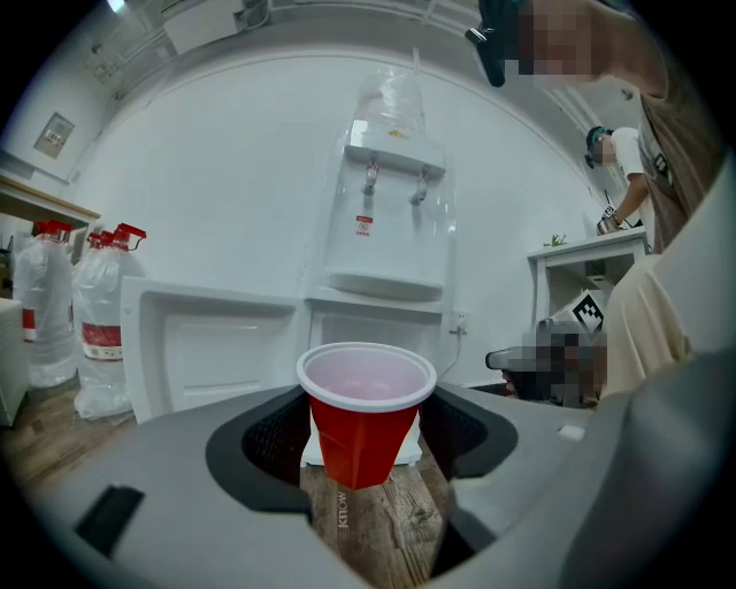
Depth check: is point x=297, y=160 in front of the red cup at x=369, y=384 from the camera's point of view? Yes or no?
No
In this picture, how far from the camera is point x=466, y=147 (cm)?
Around 71.2 cm.
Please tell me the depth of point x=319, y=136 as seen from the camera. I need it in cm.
Close to 45.8 cm.
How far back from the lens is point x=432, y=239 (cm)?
Point x=432, y=239 sits about 37.1 cm away.
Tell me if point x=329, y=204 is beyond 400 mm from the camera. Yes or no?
No
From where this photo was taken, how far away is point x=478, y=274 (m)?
It's 0.675 m away.
